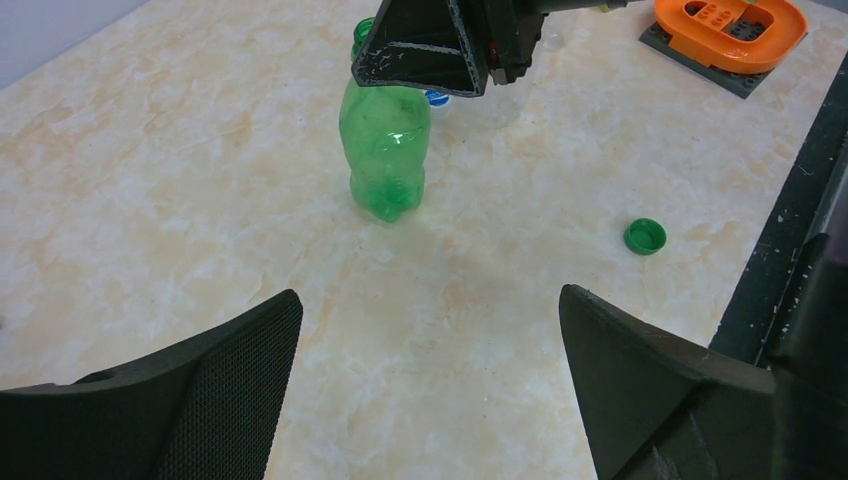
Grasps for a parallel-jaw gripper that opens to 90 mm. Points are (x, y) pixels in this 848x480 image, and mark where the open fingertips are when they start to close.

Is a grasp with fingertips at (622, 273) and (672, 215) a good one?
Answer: Yes

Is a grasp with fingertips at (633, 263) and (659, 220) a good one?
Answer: Yes

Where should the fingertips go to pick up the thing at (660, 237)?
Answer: [[617, 220], [670, 259]]

